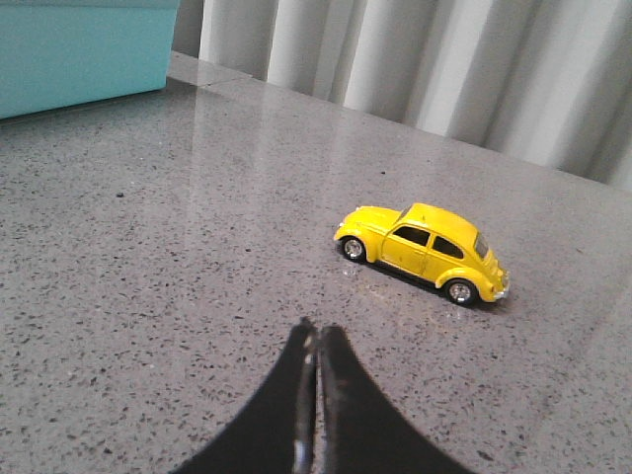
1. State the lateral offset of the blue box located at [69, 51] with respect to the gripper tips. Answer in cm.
20.8cm left
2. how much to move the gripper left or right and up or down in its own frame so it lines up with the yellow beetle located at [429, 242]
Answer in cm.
6.6cm right / 3.8cm down
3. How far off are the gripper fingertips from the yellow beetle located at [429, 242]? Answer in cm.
approximately 18.0cm
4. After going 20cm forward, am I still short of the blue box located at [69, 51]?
yes
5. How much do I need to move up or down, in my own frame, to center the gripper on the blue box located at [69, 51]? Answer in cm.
6.4cm up
